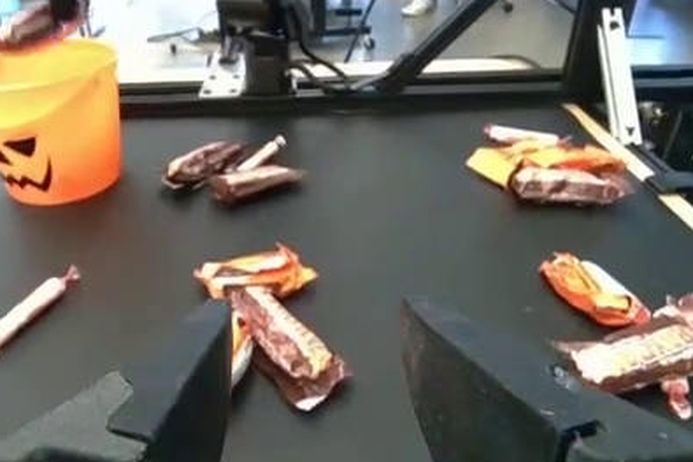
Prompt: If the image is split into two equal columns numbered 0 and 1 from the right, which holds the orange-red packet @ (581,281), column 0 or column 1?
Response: column 0

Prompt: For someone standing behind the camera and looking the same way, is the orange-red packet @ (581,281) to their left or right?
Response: right

